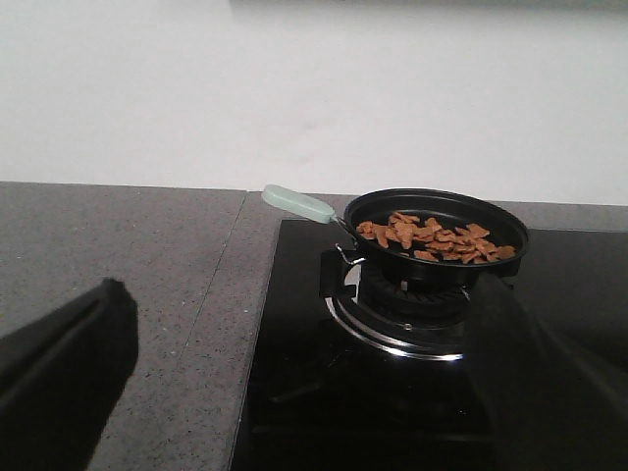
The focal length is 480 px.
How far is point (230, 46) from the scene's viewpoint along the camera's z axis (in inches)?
24.87

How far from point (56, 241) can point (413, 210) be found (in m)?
0.412

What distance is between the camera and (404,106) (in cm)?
66.6

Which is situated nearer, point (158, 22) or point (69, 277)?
point (69, 277)

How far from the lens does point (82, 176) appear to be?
71.9 cm

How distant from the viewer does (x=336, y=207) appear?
683mm

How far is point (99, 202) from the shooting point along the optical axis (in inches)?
26.27

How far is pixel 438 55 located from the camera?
635 millimetres

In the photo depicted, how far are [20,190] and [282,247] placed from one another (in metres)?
0.410

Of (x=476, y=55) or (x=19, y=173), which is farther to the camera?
(x=19, y=173)

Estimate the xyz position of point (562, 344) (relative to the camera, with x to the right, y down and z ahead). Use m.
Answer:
(0.040, 0.021, 0.078)

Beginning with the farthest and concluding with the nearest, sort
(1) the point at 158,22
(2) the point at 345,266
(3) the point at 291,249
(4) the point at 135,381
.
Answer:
(1) the point at 158,22
(3) the point at 291,249
(2) the point at 345,266
(4) the point at 135,381

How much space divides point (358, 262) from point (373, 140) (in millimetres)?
298

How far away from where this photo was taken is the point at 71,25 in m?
0.621

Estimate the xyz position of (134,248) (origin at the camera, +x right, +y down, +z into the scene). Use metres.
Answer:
(-0.208, 0.040, 0.558)

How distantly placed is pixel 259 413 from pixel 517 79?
21.24 inches

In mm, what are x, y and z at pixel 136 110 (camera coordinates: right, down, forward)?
(-247, -144, 672)

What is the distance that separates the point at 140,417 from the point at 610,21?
2.255 feet

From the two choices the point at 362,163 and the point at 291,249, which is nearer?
the point at 291,249

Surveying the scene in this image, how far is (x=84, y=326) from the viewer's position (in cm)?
7.9

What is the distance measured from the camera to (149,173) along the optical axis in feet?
2.348

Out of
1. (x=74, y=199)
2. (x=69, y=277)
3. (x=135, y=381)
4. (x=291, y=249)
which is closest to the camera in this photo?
(x=135, y=381)
